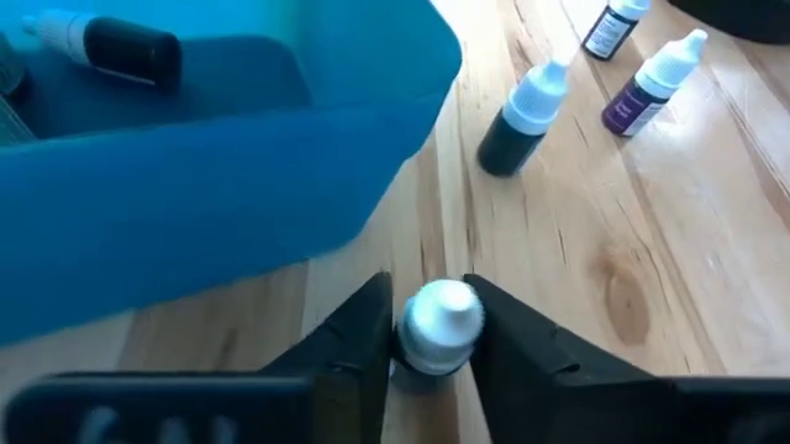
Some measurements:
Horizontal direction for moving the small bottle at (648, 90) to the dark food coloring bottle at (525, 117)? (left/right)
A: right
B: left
B
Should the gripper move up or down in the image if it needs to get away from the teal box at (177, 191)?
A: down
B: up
A
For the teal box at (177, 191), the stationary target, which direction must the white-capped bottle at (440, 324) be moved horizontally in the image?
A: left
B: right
A
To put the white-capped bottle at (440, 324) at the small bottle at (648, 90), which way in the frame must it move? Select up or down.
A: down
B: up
B
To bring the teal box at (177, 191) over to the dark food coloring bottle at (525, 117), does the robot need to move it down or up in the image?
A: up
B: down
A
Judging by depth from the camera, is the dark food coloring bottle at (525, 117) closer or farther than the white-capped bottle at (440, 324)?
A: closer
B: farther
B
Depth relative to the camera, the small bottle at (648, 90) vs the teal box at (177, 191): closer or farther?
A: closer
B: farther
B
